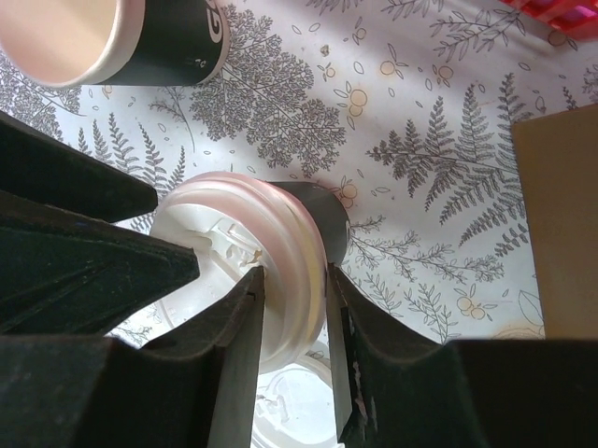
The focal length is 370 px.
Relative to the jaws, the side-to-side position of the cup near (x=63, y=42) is 128 millimeters left.
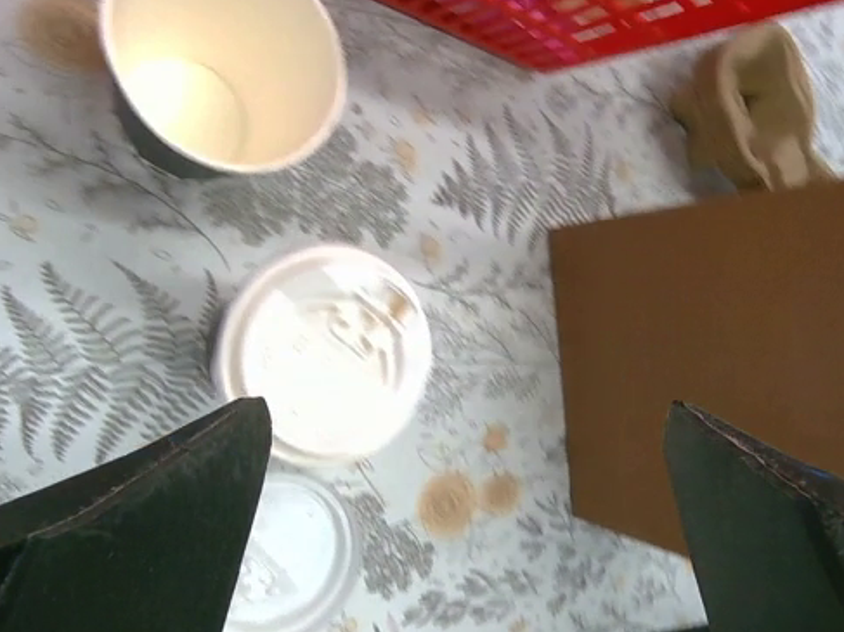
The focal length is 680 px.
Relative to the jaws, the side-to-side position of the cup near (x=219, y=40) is 119 millimeters left.
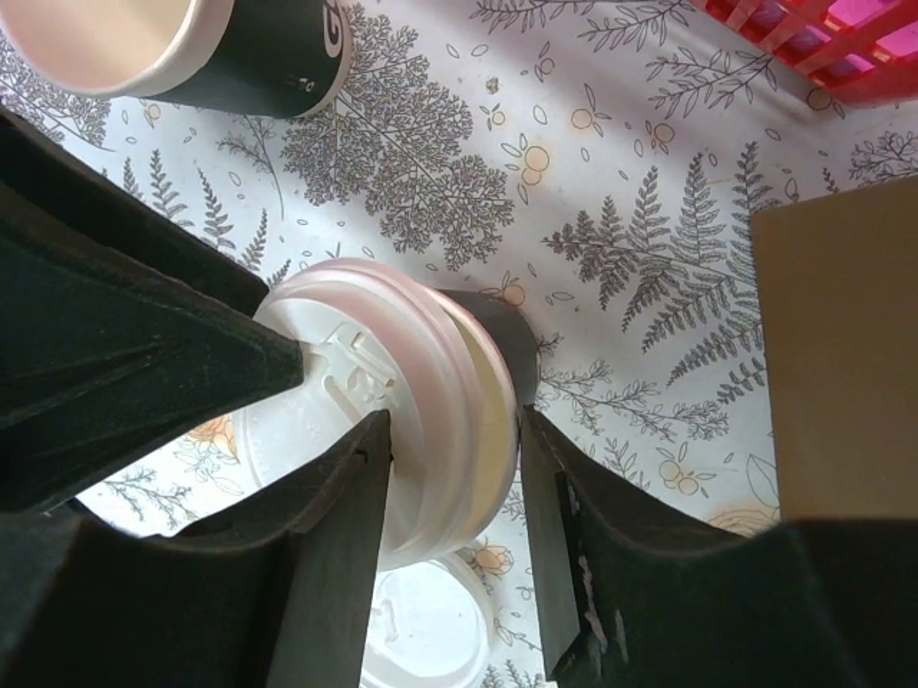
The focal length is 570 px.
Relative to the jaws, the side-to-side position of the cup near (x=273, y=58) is 67 millimeters left.
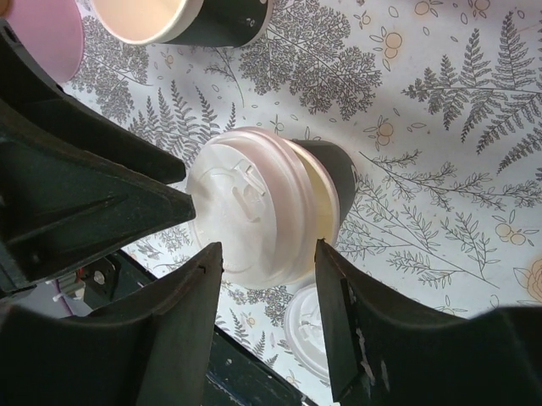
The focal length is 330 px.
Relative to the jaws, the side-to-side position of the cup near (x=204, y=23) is 39 millimeters left.
